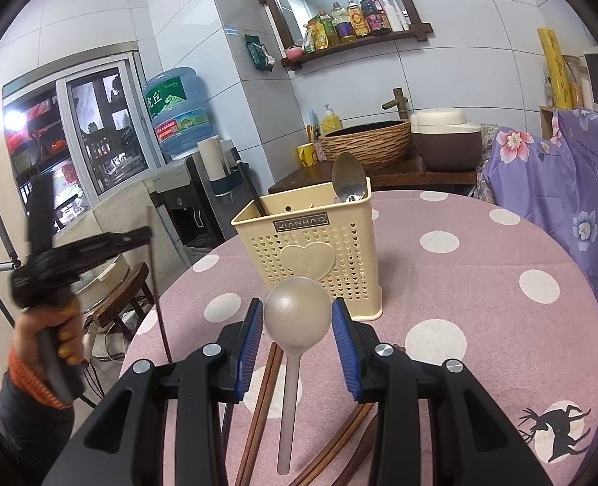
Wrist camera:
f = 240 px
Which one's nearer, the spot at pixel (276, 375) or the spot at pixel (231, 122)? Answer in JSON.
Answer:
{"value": "spot at pixel (276, 375)"}
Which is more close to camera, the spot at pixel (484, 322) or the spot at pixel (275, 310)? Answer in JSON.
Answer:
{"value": "spot at pixel (275, 310)"}
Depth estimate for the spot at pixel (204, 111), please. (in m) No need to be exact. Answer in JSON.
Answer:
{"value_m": 0.89}
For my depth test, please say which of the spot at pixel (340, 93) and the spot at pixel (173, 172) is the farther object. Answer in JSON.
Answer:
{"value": "spot at pixel (340, 93)"}
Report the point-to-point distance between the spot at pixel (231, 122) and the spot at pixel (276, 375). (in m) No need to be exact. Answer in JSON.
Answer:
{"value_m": 1.01}
